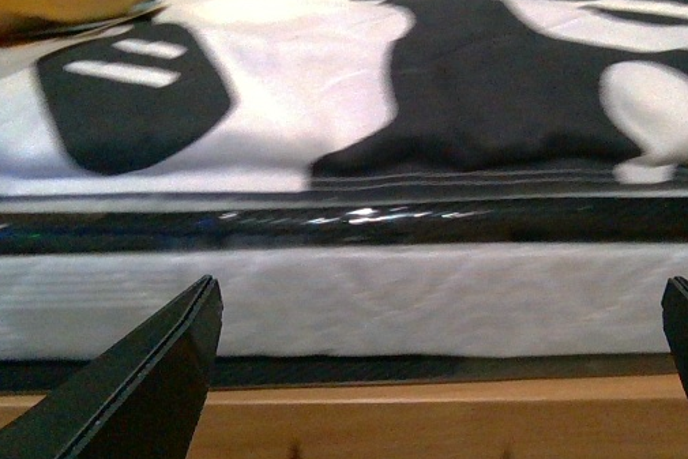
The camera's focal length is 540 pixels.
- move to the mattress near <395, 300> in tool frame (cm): left: 0.8, down: 6.0, forward: 6.4
